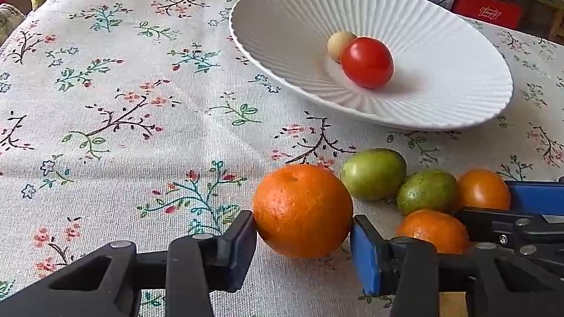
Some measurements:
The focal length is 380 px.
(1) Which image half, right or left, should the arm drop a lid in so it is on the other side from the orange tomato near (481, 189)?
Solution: left
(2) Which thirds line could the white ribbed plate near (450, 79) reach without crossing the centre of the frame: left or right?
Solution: right
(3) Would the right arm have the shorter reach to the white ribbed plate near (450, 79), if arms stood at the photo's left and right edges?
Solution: yes
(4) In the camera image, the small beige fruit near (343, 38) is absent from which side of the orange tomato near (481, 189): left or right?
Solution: right
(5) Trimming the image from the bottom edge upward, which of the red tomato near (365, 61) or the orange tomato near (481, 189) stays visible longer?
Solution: the red tomato
